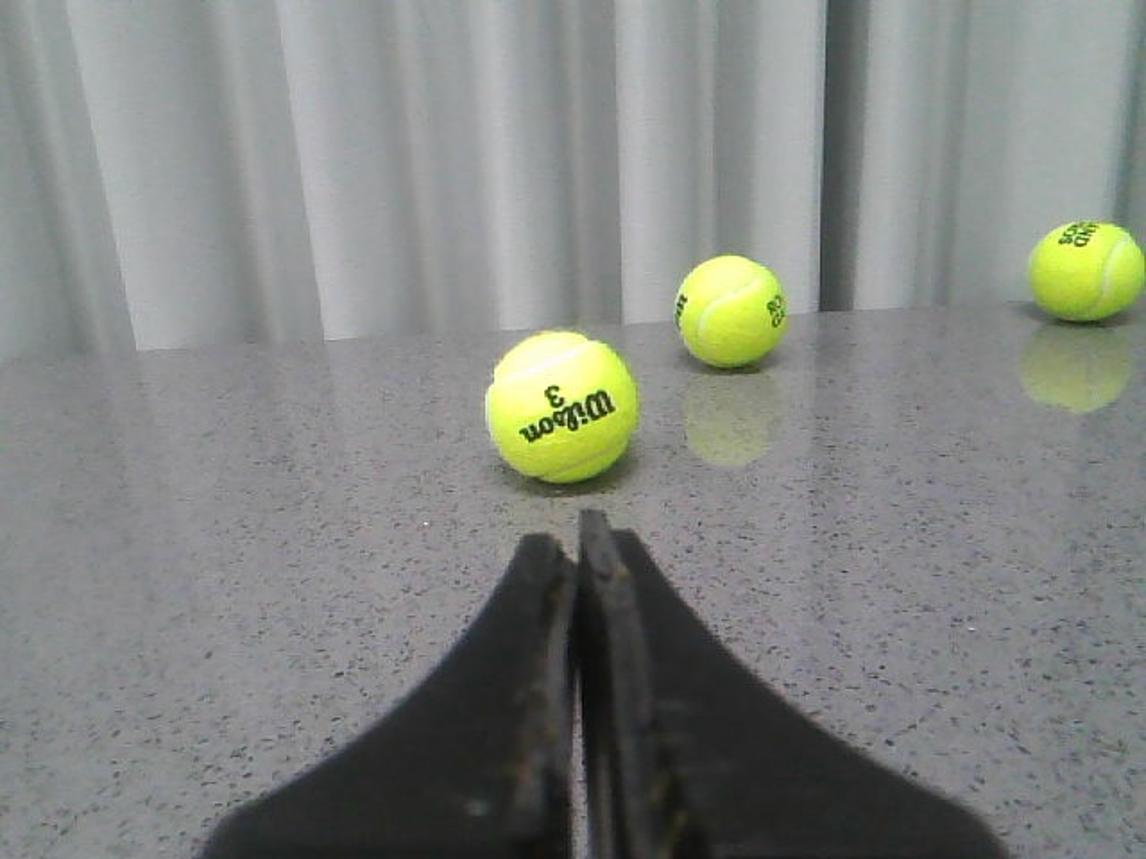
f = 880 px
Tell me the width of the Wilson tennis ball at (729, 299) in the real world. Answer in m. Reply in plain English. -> About 0.065 m across.
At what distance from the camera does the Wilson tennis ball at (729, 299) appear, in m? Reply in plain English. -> Maybe 0.510 m.
